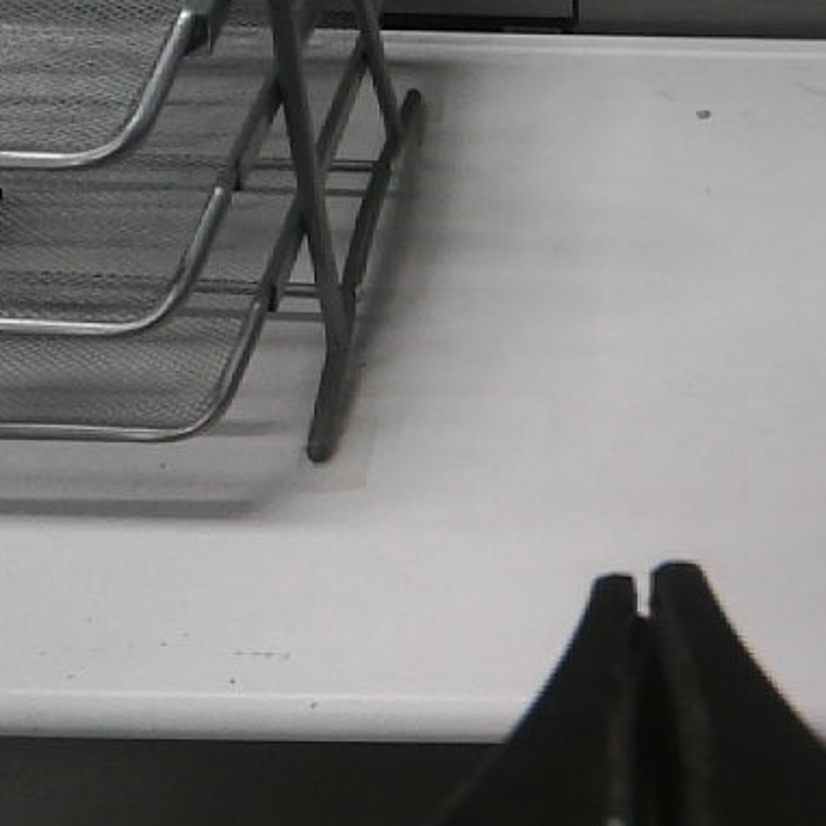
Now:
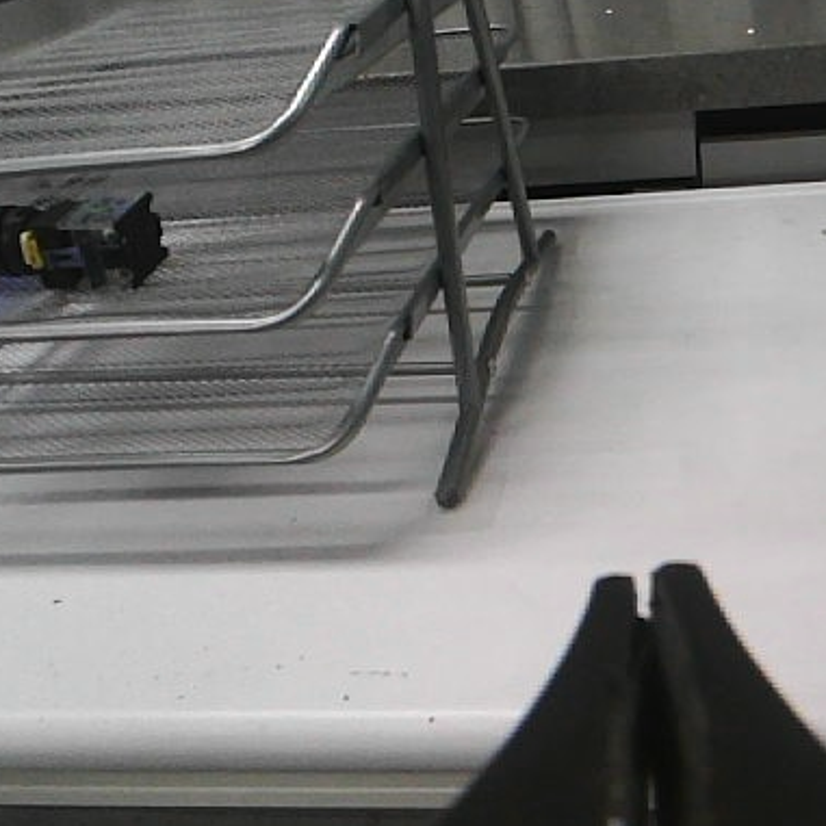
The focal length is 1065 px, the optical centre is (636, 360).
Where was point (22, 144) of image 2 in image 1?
out of view
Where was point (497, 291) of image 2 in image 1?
[362, 185]
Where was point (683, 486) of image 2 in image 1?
[549, 443]
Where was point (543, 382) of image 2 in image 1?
[411, 300]
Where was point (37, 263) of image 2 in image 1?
out of view
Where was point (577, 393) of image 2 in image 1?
[446, 318]
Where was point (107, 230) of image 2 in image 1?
out of view
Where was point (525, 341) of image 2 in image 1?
[392, 240]
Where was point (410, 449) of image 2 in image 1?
[277, 382]
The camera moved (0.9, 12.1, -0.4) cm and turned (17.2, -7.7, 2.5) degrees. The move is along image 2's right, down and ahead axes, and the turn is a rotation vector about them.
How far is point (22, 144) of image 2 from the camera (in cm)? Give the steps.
Same point in image 1: out of view, so can't triangulate
Depth ≈ 42.0 cm
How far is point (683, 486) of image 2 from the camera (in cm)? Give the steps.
Same point in image 1: (549, 443)
Lens distortion: small
With the camera's turn undone = (549, 443) rotated by (-17.2, 7.7, -2.5) degrees = (704, 784)
Shift in y = 784 - 486 = 298 px
Pixels from centre = 784 - 360 = 424 px
Depth = (focal length · move down - pixels from centre · move ahead) / shift = (1065 · 12.1 - 424 · (-0.4)) / 298 = (12886.5 - (-169.6)) / 298 = 13056.1 / 298 = 43.8 cm
